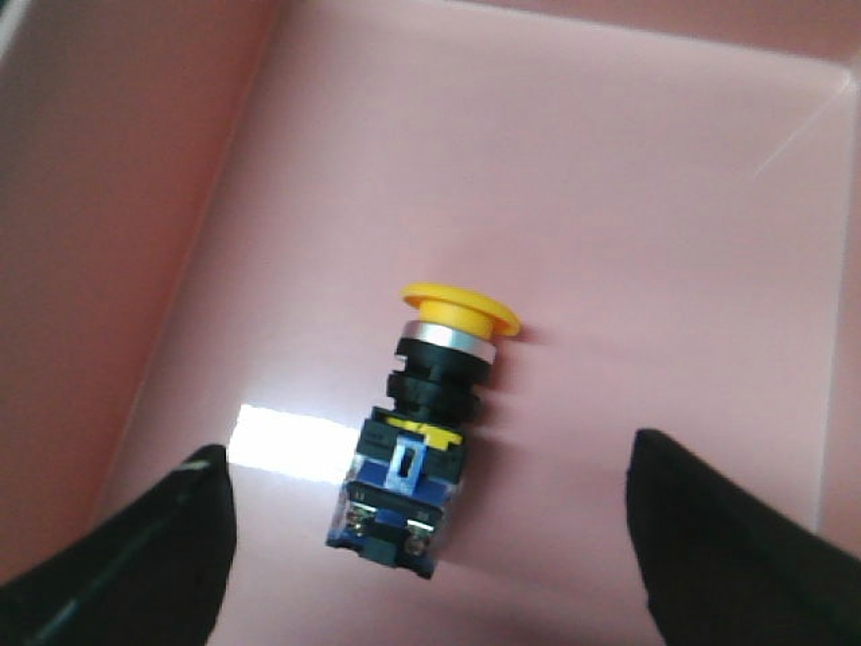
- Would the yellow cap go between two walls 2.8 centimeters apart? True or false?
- true
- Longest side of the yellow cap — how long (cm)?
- 4 centimeters
